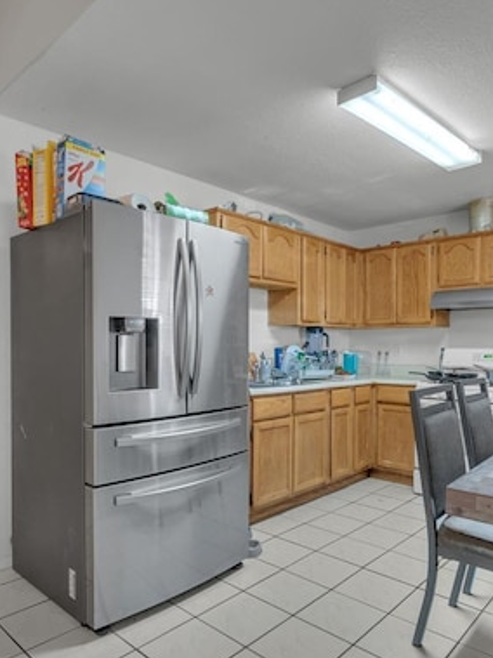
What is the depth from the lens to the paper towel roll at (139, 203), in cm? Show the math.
Opposite edges: (118, 197), (155, 208)
Physical span across the line of sight ≈ 17.9 cm
Span in the image = √((155 - 118)² + (208 - 197)²) = 39 px
Focal length ≈ 490 px
Depth = focal length × physical span / span in the image = 490 × 17.9 / 39 = 224.9 cm
